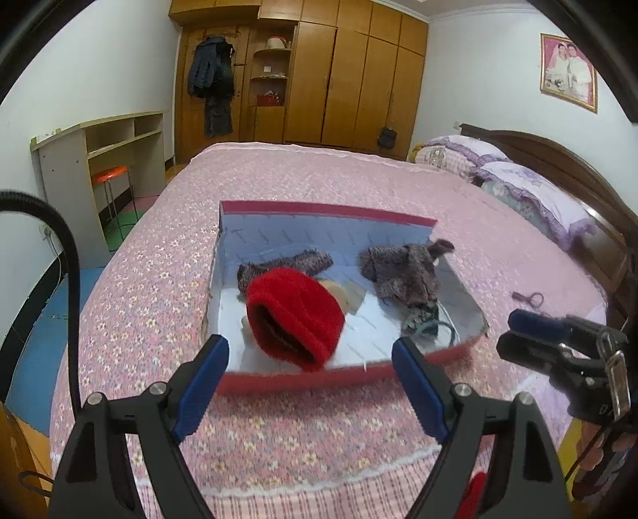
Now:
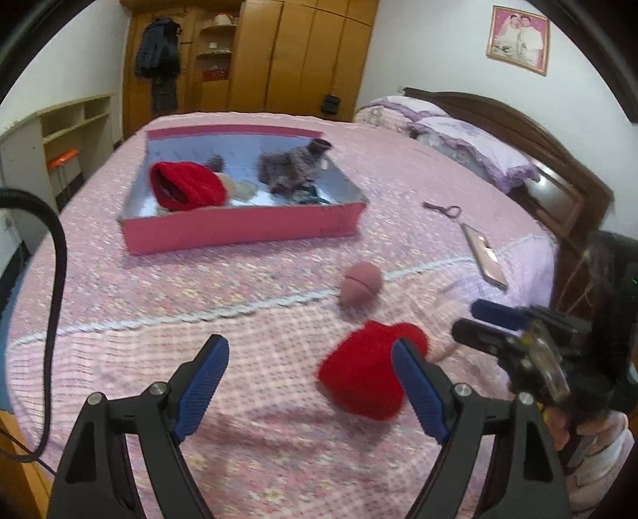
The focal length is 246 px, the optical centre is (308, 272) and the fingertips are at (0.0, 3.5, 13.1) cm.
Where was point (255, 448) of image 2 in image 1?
out of view
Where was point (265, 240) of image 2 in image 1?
[385, 378]
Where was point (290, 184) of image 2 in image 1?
[407, 297]
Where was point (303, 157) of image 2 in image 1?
[425, 263]
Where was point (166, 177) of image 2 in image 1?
[278, 320]
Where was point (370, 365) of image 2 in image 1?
out of view
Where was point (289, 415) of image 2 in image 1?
out of view
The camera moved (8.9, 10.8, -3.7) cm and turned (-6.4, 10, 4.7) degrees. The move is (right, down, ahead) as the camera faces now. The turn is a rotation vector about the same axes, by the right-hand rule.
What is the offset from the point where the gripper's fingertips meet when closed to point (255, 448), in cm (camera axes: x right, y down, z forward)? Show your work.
In image 1: out of view, so can't triangulate
Depth by eye ~ 12.2 cm
Right of the camera ~ -3.3 cm
Down from the camera ~ 10.9 cm
Offset = (right, down, depth) - fingertips = (-3.3, 10.9, 12.2) - (0.0, 3.5, 13.1) = (-3.3, 7.4, -0.9) cm
Would the fingertips close on that exact spot? no
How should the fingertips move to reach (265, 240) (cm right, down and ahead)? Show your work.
In image 1: (385, 378)
Lens distortion: too large to triangulate
Depth by eye ~ 26.7 cm
Right of the camera = (x - centre x) * depth / focal length = (265 - 308) * 26.7 / 246 = -4.7 cm
Down from the camera = (y - centre y) * depth / focal length = (240 - 272) * 26.7 / 246 = -3.5 cm
Offset = (right, down, depth) - fingertips = (-4.7, -3.5, 26.7) - (0.0, 3.5, 13.1) = (-4.7, -7.0, 13.6) cm
Would the fingertips close on that exact spot? no
